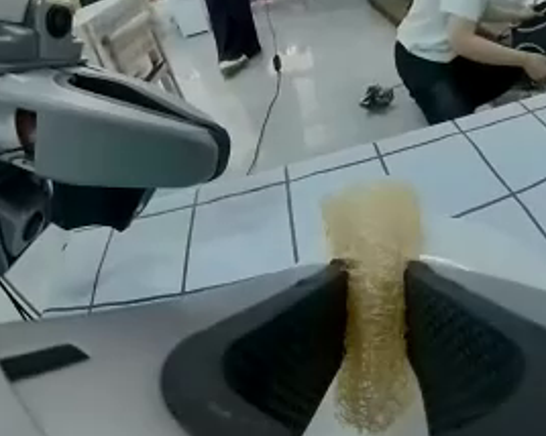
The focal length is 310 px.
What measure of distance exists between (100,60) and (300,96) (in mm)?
1069

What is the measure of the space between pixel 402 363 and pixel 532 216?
0.117 m

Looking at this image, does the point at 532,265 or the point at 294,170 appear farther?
the point at 294,170

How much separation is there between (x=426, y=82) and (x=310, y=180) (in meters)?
1.066

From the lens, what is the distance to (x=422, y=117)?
1.334 meters

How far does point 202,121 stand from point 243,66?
7.476 ft

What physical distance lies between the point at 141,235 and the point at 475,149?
247 mm

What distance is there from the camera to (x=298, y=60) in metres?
2.006

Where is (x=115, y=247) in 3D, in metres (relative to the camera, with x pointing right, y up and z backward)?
(-0.115, -0.025, -0.237)

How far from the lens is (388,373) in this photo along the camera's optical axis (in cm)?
11.0

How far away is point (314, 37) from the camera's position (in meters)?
2.164

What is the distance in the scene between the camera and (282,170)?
0.758ft

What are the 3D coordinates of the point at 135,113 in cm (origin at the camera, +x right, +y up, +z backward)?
(-5.8, 3.9, -12.3)

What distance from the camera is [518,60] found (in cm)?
67.5

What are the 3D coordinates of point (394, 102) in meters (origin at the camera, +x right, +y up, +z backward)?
(0.624, 0.592, -1.460)

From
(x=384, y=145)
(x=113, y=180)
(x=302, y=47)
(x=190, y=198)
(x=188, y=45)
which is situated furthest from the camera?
(x=188, y=45)

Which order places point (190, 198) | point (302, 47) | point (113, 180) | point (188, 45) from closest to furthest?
point (113, 180)
point (190, 198)
point (302, 47)
point (188, 45)

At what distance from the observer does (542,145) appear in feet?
0.526

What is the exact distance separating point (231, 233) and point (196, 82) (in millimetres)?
2264

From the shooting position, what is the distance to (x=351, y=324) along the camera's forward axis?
0.110 m

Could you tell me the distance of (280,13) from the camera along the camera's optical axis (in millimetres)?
2729

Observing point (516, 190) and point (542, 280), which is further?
point (516, 190)

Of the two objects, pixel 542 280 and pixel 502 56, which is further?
pixel 502 56
